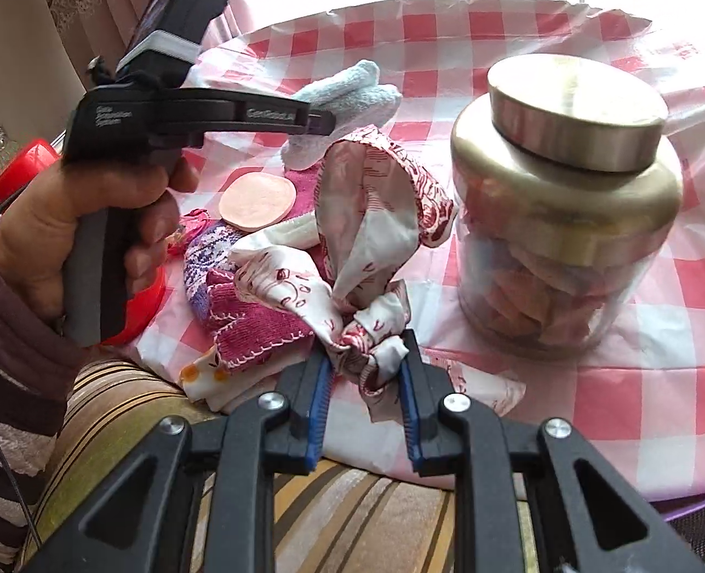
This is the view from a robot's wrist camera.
How far into the scene is pixel [247, 136], counting from the camera? Roughly is fine. Say it as you would aloud. Answer: Forty-eight centimetres.
Please compare pixel [562, 303] and pixel [595, 245] and say which is nearer to the camera. Answer: Pixel [595, 245].
What is the depth value of pixel [487, 304]? Roughly is fine. Say it as you would aloud. Answer: Twenty centimetres.
6 centimetres — is pixel [581, 64] closer than that to the camera? (Y/N) Answer: N.
